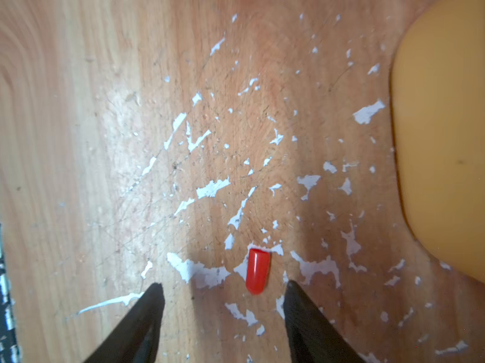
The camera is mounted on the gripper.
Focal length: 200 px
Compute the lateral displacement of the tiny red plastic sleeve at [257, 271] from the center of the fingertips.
0.8 inches to the right.
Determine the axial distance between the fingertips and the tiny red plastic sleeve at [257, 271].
1.0 inches.
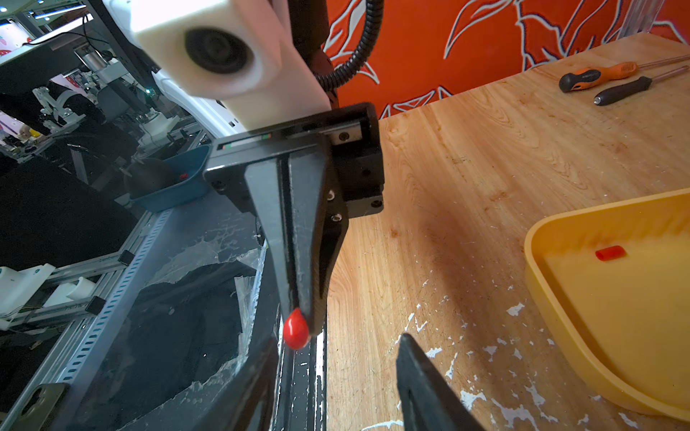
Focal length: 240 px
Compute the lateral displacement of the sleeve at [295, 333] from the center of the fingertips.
0.7 inches to the left.
